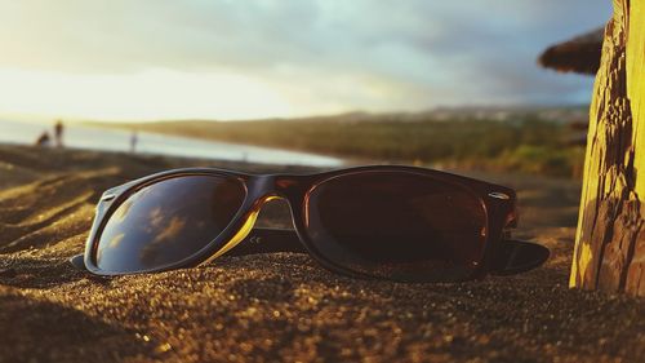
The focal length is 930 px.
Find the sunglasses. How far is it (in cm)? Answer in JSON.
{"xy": [323, 224], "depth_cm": 29.3}
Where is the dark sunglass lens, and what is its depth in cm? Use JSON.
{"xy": [397, 226], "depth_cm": 29.4}
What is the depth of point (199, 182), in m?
0.31
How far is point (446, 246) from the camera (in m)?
0.28
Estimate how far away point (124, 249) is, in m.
0.30
